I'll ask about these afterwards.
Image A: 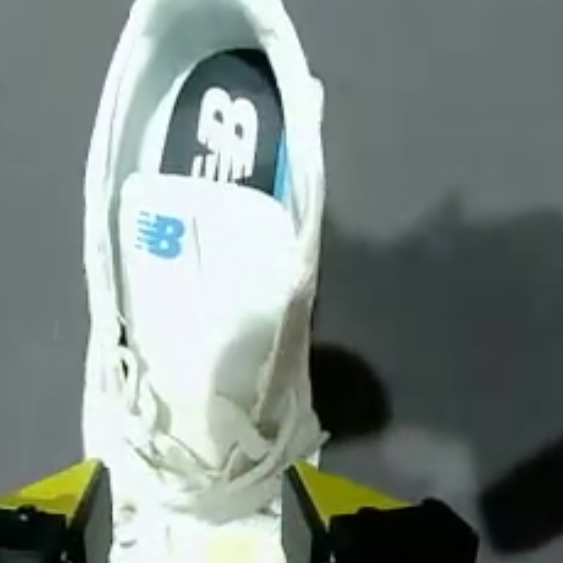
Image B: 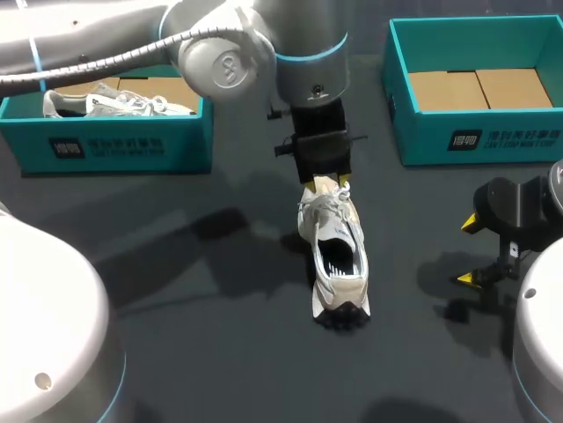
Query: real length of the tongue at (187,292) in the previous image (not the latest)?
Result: about 9.9 centimetres
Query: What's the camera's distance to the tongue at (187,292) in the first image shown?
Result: about 17.9 centimetres
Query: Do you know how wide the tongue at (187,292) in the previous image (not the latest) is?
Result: about 5.4 centimetres
